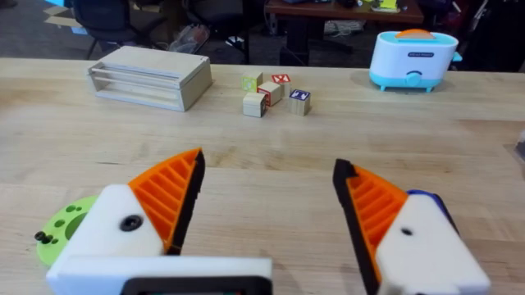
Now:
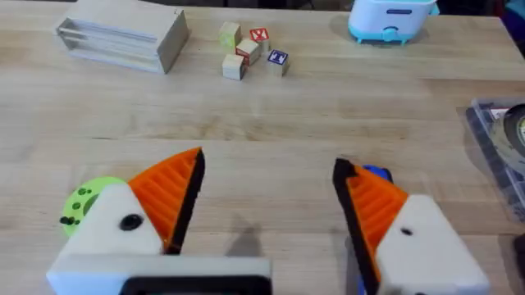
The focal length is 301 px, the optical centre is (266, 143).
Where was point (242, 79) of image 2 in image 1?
[262, 117]
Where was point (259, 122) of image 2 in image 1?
[280, 153]
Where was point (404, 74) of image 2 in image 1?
[435, 115]
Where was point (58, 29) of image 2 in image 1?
[90, 69]
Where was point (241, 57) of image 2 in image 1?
[262, 95]
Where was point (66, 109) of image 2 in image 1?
[79, 137]
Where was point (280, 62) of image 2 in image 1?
[302, 98]
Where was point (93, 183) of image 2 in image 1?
[85, 201]
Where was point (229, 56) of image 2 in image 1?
[250, 94]
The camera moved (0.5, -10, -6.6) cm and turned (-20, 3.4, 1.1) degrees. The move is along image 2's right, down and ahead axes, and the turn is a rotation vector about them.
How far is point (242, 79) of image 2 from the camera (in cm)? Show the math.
Same point in image 1: (262, 117)
Lens distortion: small
Without the rotation = (262, 117) rotated by (20, -3.4, -1.1) degrees = (241, 3)
Shift in y = 3 - 79 = -76 px
Pixels from centre = 3 - 143 = -140 px
Depth = (focal length · move down - pixels from centre · move ahead) / shift = (301 · (-10) - (-140) · (-6.6)) / (-76) = (-3010 - 924) / (-76) = -3934 / (-76) = 51.8 cm
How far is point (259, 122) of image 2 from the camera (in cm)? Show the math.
Same point in image 1: (280, 153)
Lens distortion: small
Without the rotation = (280, 153) rotated by (20, -3.4, -1.1) degrees = (261, 45)
Shift in y = 45 - 122 = -77 px
Pixels from centre = 45 - 143 = -98 px
Depth = (focal length · move down - pixels from centre · move ahead) / shift = (301 · (-10) - (-98) · (-6.6)) / (-77) = (-3010 - 646.8) / (-77) = -3656.8 / (-77) = 47.5 cm
